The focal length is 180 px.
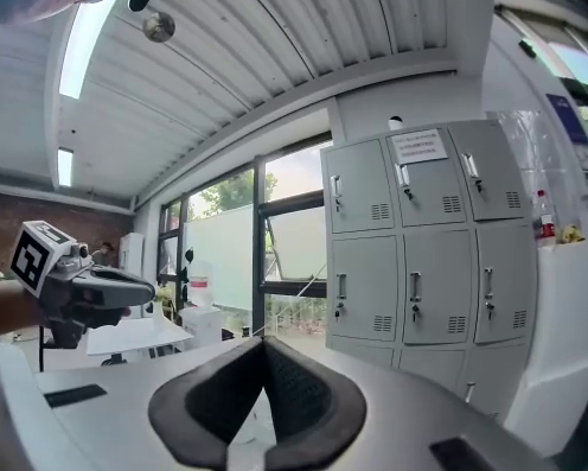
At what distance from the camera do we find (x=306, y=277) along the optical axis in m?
1.713

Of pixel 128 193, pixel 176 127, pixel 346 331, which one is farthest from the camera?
pixel 128 193

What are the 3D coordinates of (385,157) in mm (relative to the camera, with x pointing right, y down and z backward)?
(420, -352, -759)

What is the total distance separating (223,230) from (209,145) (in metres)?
1.117

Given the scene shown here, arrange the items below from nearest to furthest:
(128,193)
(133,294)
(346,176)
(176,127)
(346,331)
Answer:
(133,294) < (346,331) < (346,176) < (176,127) < (128,193)

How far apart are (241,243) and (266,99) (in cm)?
163.5

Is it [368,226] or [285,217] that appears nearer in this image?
[368,226]

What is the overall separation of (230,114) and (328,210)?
1.774m

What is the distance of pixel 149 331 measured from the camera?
39.25 inches

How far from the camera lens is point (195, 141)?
2059 mm

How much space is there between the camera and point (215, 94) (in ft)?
4.766

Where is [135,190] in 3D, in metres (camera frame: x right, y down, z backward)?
(-3.307, -1.034, -2.892)

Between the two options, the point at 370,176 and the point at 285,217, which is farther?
the point at 285,217

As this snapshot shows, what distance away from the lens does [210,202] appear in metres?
2.486

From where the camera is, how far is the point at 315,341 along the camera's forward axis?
1568 mm

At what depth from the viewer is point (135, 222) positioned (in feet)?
10.366

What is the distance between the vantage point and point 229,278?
208.9 centimetres

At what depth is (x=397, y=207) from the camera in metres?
0.712

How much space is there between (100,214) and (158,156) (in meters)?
2.277

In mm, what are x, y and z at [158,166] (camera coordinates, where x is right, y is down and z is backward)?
(-2188, -1190, -2364)

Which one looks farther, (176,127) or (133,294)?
(176,127)

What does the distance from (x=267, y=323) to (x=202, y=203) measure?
6.671ft

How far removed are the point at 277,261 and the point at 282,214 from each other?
19.89 inches
